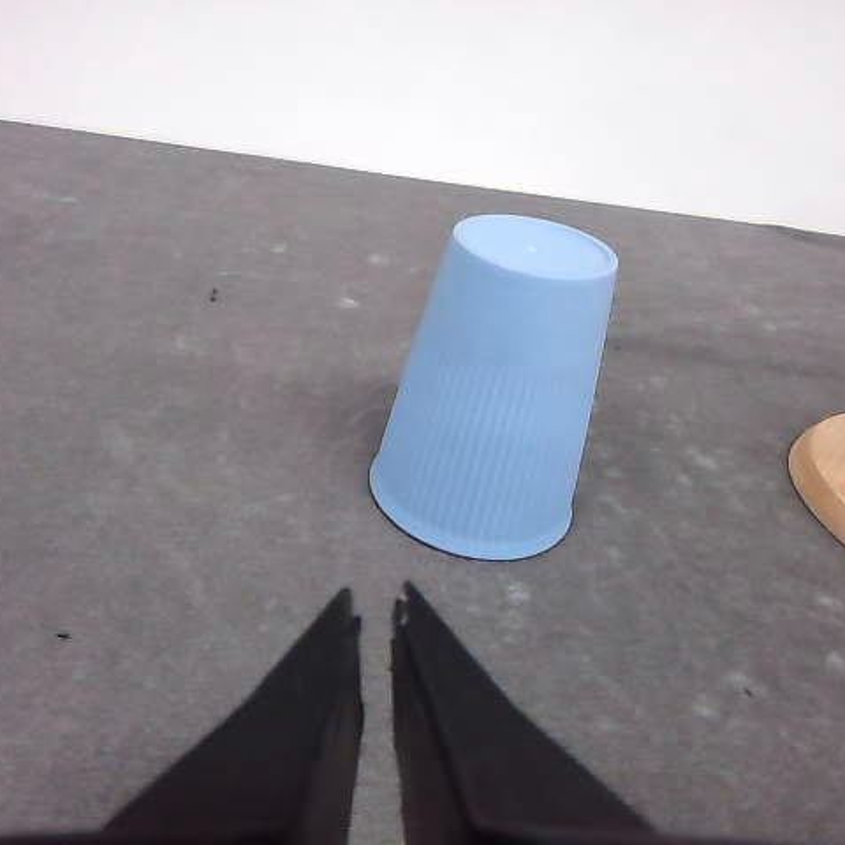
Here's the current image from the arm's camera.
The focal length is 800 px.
How wide does the hand have to open to take the cup located at (472,474)? In mm, please. Use a full sentence. Answer: The estimated width of the cup located at (472,474) is 68 mm.
Sanity check: how long is the cup located at (472,474) really? In mm, please. Use a full sentence. Answer: The maximum extent of the cup located at (472,474) is roughly 127 mm.
